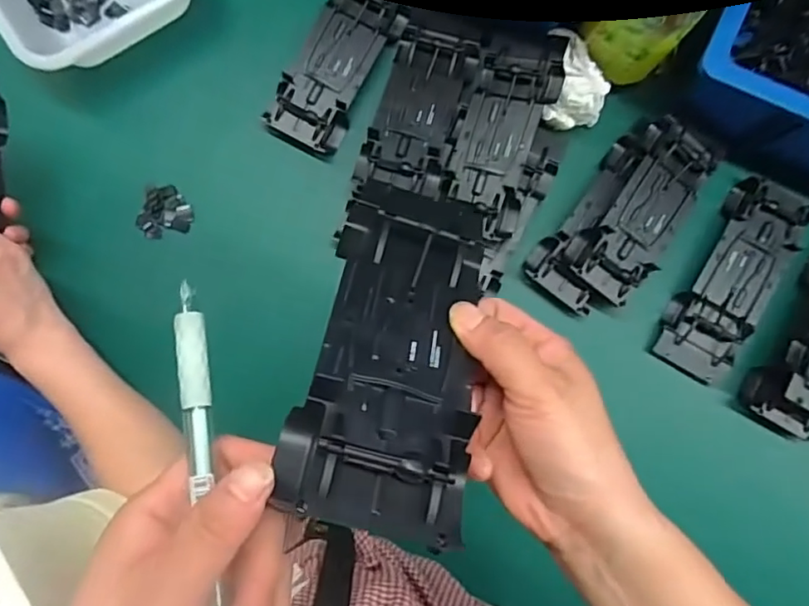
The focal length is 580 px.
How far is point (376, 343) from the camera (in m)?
0.25
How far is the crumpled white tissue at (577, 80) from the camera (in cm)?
54.0
